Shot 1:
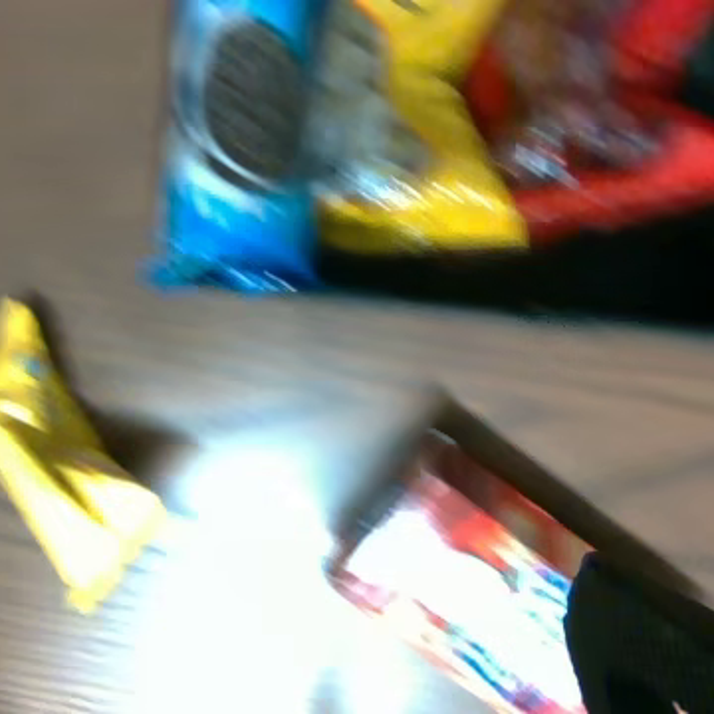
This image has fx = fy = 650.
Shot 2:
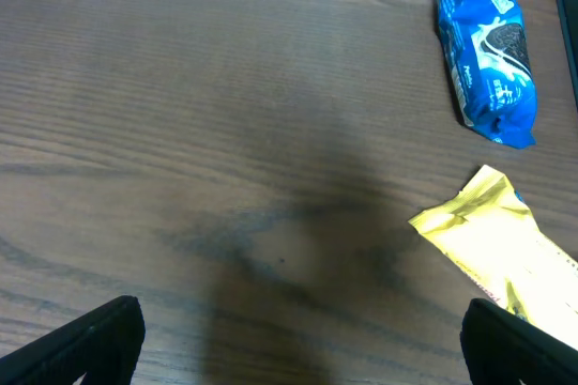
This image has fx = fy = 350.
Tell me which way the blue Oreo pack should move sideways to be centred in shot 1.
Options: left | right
right
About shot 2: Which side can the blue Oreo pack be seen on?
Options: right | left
right
